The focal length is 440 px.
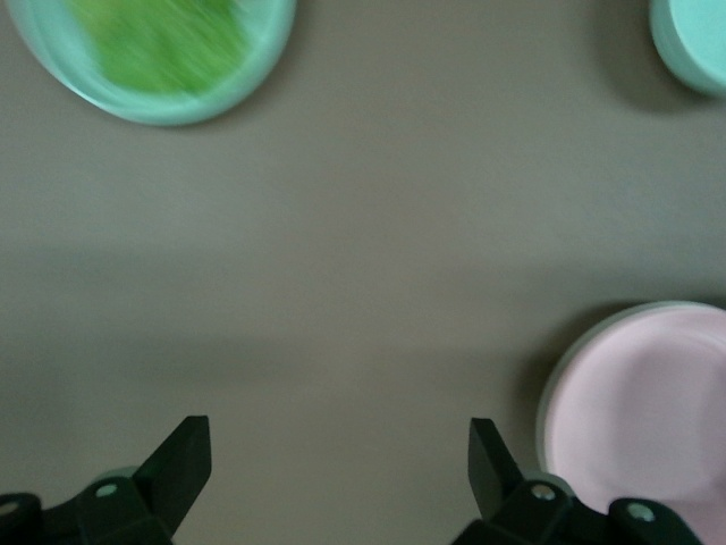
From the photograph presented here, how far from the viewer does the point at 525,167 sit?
1.115 ft

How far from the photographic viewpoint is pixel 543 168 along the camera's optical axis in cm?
34.0

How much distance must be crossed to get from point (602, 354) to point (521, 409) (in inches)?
3.03

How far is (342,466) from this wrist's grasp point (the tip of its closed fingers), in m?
0.222

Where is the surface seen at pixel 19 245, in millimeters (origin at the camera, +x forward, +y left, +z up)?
(350, 279, 25)

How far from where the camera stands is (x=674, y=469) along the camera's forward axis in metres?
0.340

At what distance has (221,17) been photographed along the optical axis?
0.311 m

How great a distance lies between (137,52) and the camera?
31.5 centimetres

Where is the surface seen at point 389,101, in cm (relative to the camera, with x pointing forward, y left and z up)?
(33.6, -1.8, 13.5)

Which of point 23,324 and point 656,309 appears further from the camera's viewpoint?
point 23,324

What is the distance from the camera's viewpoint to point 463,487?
0.365 metres

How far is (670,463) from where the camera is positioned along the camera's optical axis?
340 mm

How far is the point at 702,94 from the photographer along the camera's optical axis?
33.3 cm

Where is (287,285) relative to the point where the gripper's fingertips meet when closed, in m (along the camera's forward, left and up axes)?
(0.187, 0.053, 0.056)

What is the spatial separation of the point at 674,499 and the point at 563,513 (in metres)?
0.337

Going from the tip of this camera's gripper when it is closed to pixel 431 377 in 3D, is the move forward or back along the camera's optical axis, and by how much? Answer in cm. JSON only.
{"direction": "forward", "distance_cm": 19.2}

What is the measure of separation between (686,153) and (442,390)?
265 mm

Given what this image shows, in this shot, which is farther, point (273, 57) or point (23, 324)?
point (23, 324)

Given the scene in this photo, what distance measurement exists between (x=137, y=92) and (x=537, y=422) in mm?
402

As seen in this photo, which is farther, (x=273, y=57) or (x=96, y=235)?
(x=96, y=235)

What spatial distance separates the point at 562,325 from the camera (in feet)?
1.152

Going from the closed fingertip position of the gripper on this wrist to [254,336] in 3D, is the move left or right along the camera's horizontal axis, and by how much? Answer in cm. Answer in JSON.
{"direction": "left", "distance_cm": 8.0}

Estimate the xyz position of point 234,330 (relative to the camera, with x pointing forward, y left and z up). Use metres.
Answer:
(0.355, 0.107, -0.043)

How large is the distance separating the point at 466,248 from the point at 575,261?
0.286ft

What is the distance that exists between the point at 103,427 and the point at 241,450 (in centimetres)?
11.6
